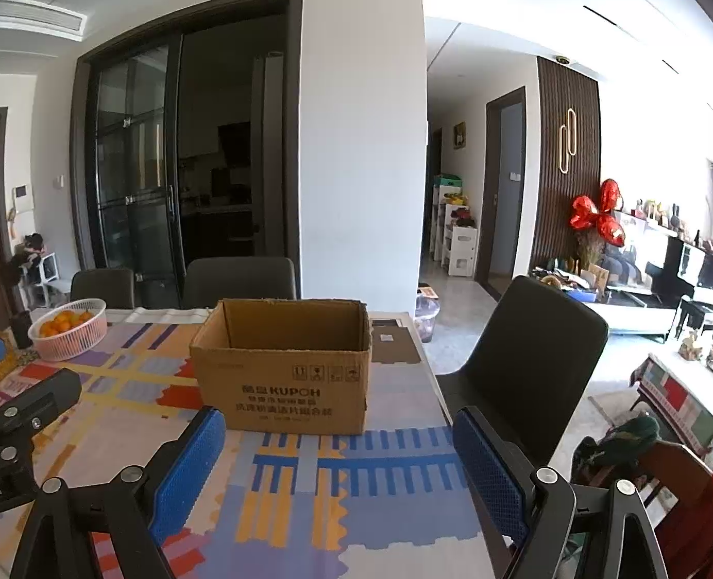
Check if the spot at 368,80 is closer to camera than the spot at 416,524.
Nope

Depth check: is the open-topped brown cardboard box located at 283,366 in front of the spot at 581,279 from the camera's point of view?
Yep

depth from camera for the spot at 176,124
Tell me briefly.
Estimated at 1.40 m.

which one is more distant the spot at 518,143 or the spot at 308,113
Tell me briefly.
The spot at 518,143 lies farther out.

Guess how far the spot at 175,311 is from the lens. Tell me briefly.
0.81 m, roughly.

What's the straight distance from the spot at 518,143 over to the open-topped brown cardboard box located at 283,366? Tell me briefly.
About 3.46 m, straight-line.

